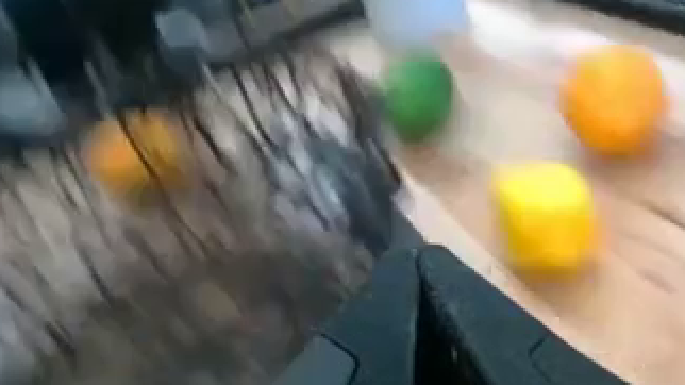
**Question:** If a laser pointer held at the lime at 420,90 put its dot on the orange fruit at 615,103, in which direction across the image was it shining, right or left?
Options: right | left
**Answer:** right

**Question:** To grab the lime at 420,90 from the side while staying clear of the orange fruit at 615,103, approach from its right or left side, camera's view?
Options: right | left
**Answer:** left

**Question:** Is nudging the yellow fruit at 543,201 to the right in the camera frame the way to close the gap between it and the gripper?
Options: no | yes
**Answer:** no

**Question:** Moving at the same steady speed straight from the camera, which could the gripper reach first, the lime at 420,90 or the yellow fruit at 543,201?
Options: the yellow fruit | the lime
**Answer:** the yellow fruit

